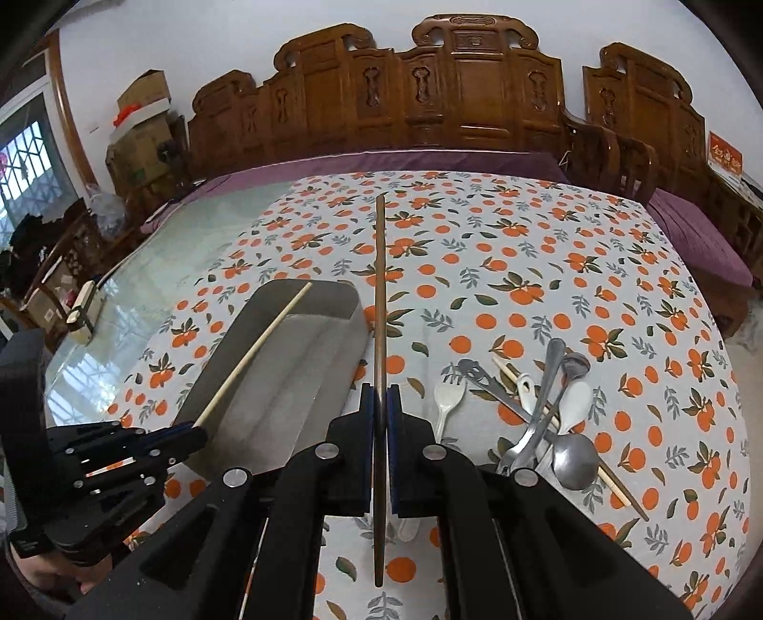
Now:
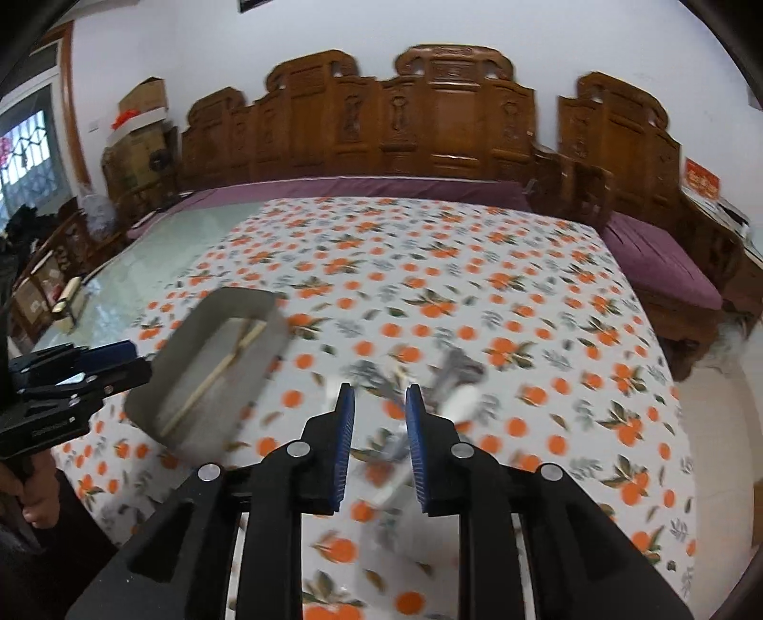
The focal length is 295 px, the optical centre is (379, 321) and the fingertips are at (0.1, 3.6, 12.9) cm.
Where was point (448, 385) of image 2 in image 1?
[556, 381]
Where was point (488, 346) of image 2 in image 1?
[585, 336]
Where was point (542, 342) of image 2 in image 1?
[629, 328]
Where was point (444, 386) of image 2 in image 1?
[553, 382]
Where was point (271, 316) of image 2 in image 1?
[349, 310]
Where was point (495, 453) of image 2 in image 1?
[609, 451]
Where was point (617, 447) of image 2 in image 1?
[698, 433]
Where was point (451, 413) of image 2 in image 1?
[568, 412]
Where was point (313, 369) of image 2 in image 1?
[407, 373]
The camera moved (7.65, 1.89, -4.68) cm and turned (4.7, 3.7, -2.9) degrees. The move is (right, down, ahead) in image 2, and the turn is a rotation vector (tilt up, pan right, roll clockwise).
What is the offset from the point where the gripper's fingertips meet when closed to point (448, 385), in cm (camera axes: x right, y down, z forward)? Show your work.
In image 1: (556, 381)
Lens distortion: too large to triangulate
Depth ≈ 28.1 cm
Right of the camera ≈ 6.8 cm
Down from the camera ≈ 6.3 cm
From the fingertips = (right, down, depth) − fingertips = (6.8, 6.3, 28.1) − (0.1, 3.6, 12.9) = (6.7, 2.7, 15.2) cm
Would the fingertips close on that exact spot? no
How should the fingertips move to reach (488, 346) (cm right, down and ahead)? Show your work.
In image 1: (585, 336)
Lens distortion: too large to triangulate
Depth ≈ 31.3 cm
Right of the camera ≈ 12.2 cm
Down from the camera ≈ 2.8 cm
From the fingertips = (right, down, depth) − fingertips = (12.2, 2.8, 31.3) − (0.1, 3.6, 12.9) = (12.1, -0.8, 18.4) cm
Would the fingertips close on that exact spot? no
